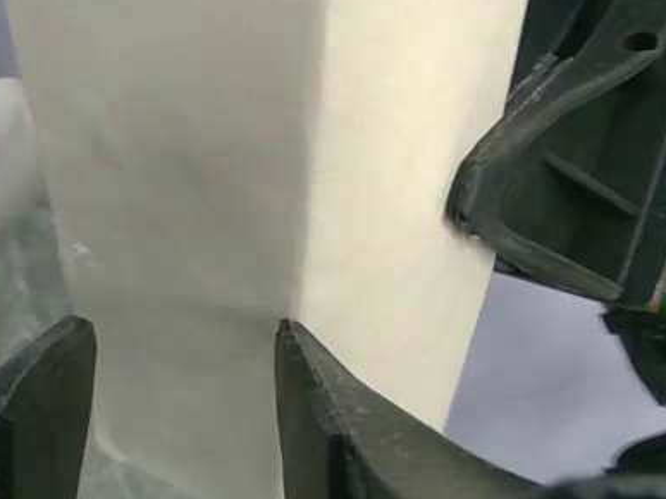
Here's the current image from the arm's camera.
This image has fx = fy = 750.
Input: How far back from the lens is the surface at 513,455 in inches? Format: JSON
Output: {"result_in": 34.9}
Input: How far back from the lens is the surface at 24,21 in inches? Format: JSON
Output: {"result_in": 4.7}
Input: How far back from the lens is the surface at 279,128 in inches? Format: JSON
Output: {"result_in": 4.5}
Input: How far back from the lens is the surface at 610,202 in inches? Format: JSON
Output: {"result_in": 8.0}
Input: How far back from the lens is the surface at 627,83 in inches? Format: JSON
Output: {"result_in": 8.4}
